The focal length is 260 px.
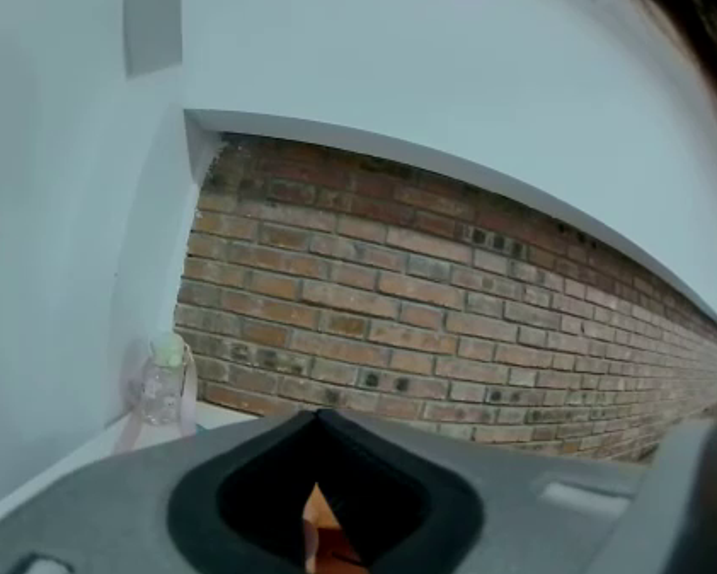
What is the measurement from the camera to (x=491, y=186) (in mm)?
596

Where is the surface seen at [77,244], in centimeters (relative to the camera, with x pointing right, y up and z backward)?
(-42.2, 6.8, -25.1)

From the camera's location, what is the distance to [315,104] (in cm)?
45.2

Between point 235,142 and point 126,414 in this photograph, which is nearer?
point 126,414

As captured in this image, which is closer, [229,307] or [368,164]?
[229,307]

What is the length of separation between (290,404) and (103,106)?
77.7 cm

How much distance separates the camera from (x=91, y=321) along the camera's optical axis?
0.277 meters

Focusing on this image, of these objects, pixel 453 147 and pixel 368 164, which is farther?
pixel 368 164

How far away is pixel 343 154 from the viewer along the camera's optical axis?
0.612 meters

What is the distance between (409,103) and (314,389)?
681 mm

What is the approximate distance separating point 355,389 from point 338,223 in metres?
0.401

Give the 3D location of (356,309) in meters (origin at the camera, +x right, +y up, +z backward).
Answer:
(-0.003, -0.052, -0.606)

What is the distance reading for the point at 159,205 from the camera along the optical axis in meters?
0.417

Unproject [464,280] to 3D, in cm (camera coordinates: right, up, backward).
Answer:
(27.4, 1.8, -65.8)

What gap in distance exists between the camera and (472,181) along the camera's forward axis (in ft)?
1.948

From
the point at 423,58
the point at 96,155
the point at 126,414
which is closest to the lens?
the point at 96,155

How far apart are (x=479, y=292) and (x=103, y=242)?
827 millimetres

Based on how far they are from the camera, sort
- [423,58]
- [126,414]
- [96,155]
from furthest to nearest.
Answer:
[423,58] → [126,414] → [96,155]

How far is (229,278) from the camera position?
1.820 ft

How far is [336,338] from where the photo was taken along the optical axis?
0.595 metres

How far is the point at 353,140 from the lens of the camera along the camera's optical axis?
0.510m

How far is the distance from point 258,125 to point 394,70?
33.1 centimetres

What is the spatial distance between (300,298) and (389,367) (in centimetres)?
27.0
